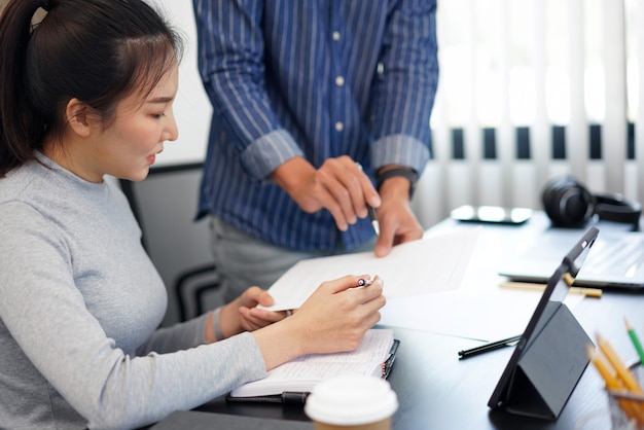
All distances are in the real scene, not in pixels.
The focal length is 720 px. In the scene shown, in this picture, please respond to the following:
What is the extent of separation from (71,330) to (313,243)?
78 centimetres

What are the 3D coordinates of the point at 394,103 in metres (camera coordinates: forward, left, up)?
(1.57, -0.16, 0.24)

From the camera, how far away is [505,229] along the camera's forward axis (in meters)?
1.73

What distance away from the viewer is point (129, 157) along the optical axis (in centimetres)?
113

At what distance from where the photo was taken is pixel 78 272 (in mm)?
1016

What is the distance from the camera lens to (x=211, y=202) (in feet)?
5.24

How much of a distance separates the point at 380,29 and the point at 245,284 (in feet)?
2.07

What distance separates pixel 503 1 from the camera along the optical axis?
2385 mm

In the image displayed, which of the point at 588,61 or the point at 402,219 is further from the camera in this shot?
the point at 588,61

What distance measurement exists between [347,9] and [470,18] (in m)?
1.00

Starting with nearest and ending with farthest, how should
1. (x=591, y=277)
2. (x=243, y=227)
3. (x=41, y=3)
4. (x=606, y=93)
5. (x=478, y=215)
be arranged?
(x=41, y=3) < (x=591, y=277) < (x=243, y=227) < (x=478, y=215) < (x=606, y=93)

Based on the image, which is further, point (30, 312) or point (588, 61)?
point (588, 61)

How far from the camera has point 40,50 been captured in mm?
1043

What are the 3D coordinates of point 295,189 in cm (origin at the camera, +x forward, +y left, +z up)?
(139, 5, 5)

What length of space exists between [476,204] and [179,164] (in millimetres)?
1051

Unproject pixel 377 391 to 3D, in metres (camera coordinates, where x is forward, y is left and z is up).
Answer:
(0.55, -0.04, -0.13)

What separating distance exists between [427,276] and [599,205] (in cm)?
85

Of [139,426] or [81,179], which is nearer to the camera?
[139,426]

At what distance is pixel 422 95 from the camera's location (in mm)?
1588

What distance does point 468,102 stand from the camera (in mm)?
2516

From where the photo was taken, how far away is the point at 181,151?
2.44 m

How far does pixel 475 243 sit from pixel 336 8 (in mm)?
663

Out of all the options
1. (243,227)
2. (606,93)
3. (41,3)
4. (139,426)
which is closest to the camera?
(139,426)
